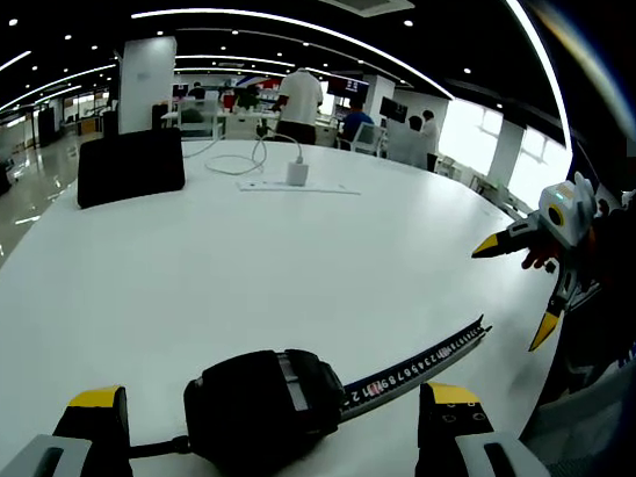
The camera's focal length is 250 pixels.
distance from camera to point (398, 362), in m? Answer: 0.21 m.
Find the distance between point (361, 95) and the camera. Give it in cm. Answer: 382 cm.
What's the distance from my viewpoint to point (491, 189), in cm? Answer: 415 cm.
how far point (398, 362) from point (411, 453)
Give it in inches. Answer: 4 in.
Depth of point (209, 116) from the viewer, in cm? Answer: 252 cm.
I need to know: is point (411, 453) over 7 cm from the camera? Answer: Yes.
